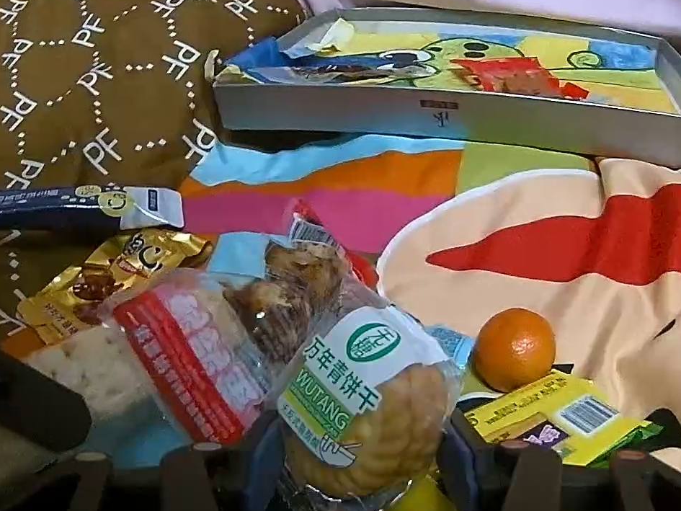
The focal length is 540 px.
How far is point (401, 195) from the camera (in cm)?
29.8
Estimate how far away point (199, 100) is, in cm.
37.6
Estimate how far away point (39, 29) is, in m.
0.37
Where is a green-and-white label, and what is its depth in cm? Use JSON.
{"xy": [369, 345], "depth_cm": 13.0}
